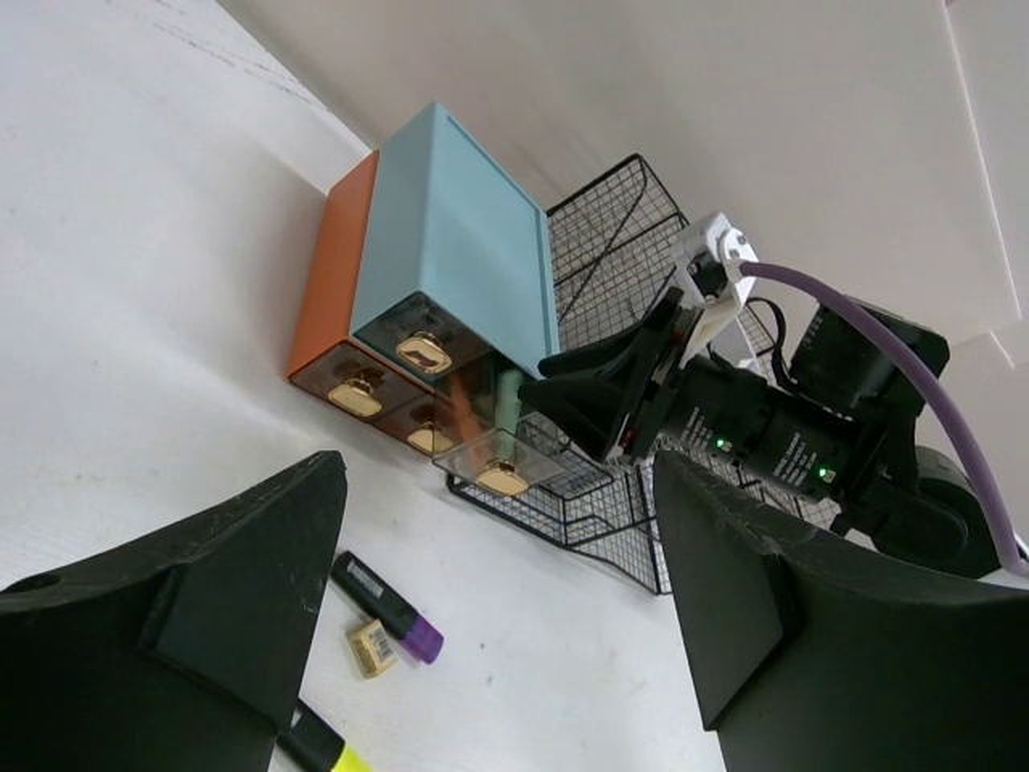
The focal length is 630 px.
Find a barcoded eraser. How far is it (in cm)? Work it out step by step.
Pixel: (370, 642)
Edge pixels: (362, 627), (382, 671)
Size in pixels = sqrt((382 - 362)^2 + (671 - 627)^2) = 48 px
Physical size: about 3.2 cm
Depth = focal length * physical size / size in pixels = 630 * 3.2 / 48 = 42.0 cm
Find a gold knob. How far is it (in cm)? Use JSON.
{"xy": [351, 394], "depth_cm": 46.2}
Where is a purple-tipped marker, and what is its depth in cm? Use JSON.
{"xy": [377, 599], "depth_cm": 44.3}
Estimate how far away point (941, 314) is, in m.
0.921
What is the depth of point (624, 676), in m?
0.688
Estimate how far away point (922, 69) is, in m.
0.654
